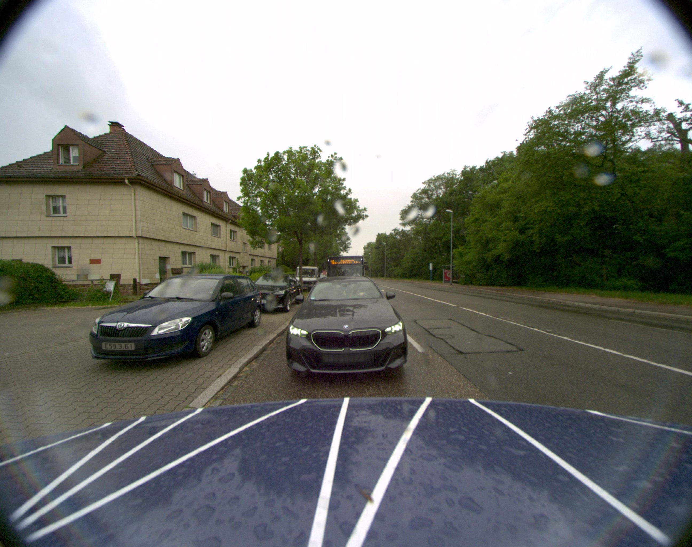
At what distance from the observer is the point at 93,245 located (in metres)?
12.8

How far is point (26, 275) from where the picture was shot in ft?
34.2

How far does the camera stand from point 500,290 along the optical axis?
22.3 metres

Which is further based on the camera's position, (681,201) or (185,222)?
(185,222)

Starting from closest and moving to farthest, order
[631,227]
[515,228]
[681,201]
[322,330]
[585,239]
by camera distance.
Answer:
[322,330]
[681,201]
[631,227]
[585,239]
[515,228]

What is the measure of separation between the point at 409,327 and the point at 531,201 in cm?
1625

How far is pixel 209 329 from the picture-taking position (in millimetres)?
4452

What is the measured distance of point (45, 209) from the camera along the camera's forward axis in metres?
12.5

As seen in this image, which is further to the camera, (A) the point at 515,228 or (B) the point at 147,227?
(A) the point at 515,228

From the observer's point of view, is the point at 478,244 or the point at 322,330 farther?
the point at 478,244

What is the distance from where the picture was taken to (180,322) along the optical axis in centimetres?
399

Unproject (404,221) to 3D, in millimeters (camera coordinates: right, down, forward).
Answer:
(11934, -11373, 50497)

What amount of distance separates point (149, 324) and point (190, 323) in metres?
0.53

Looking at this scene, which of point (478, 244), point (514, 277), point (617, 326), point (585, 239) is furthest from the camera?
point (478, 244)

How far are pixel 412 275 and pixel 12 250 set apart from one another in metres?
57.1

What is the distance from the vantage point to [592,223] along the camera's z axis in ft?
47.5

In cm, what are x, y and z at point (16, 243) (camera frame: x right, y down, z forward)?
(-1729, -168, 1268)

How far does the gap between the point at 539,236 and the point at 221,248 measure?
2490cm

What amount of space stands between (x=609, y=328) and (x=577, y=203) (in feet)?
41.4

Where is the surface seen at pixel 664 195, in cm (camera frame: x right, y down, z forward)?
(1591, -406, 1219)

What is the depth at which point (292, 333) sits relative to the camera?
3650 millimetres

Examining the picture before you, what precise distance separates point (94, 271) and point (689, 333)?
928 inches

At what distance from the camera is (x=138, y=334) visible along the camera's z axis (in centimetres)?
355
